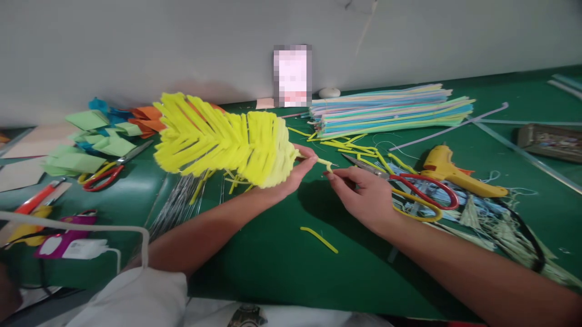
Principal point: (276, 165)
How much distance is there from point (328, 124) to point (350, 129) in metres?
0.052

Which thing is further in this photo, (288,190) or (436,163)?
(436,163)

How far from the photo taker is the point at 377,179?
0.627 ft

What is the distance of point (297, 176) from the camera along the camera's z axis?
20.9 centimetres

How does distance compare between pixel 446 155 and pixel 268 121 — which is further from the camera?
pixel 446 155

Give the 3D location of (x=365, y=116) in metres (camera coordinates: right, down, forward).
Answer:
(0.195, -0.142, 0.314)

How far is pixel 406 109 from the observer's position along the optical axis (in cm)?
31.0

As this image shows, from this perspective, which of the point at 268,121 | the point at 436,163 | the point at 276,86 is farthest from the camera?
the point at 276,86

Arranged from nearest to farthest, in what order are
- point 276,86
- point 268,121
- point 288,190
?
point 268,121 → point 288,190 → point 276,86

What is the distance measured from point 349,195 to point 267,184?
0.119m

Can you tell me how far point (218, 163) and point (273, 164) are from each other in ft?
0.224

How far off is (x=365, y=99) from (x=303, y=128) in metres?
0.166

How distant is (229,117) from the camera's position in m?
0.172

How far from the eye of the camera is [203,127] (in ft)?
0.519

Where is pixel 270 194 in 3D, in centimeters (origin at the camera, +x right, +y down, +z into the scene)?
(-1.0, 5.8, 21.6)

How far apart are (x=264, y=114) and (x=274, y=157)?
0.079 m

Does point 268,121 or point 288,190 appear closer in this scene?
point 268,121

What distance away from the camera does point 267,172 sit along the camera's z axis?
18.6 cm

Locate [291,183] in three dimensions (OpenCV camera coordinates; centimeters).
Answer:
(2.0, 3.6, 21.0)

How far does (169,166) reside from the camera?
13.8 cm

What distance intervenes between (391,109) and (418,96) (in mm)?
88

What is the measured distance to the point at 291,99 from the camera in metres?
0.460

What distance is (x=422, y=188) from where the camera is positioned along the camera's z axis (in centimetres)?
26.1
